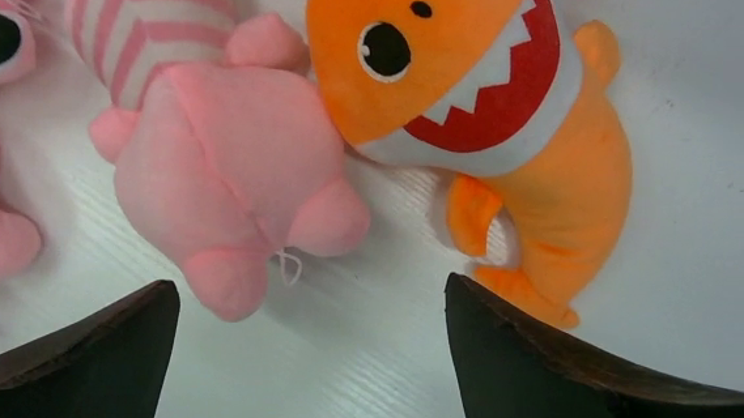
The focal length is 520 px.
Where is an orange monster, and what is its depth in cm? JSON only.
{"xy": [451, 68], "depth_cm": 19.2}
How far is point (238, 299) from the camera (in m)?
0.23
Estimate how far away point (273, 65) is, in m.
0.26
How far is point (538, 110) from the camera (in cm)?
20.5
